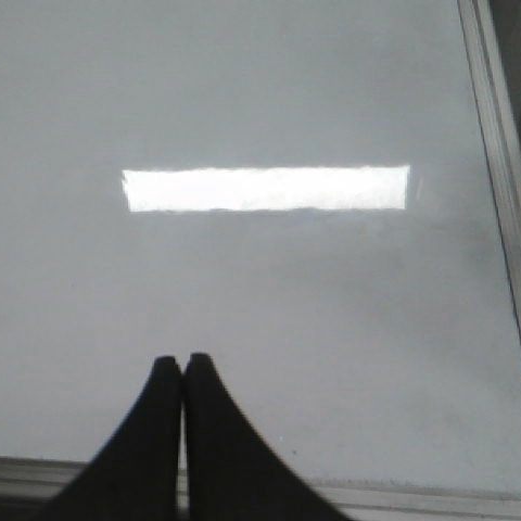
> Left/right offset of the whiteboard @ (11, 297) with respect to the end effector (cm)?
9.9 cm to the left
> How much farther forward along the tool axis is the whiteboard than the fingertips (cm)?
Approximately 18.2 cm
